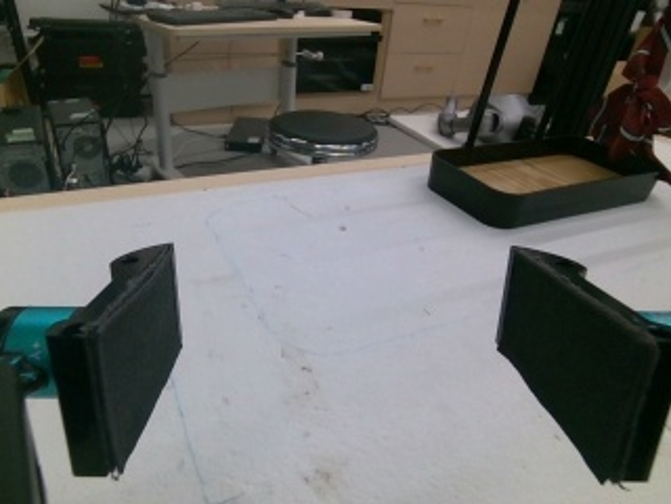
Let me know the depth of the surface at (267, 381). In millimetres, please. No need to be exact. Use a full sentence.
Answer:
The depth of the surface at (267, 381) is 211 mm.
Is the gap between the camera and the surface at (330, 135) smaller than 500 mm?
Answer:
no
Estimate how far from the lens the surface at (309, 261) is. In millimetres, please. No need to be exact. Use a full sentence.
Answer:
The distance from the camera to the surface at (309, 261) is 300 mm.
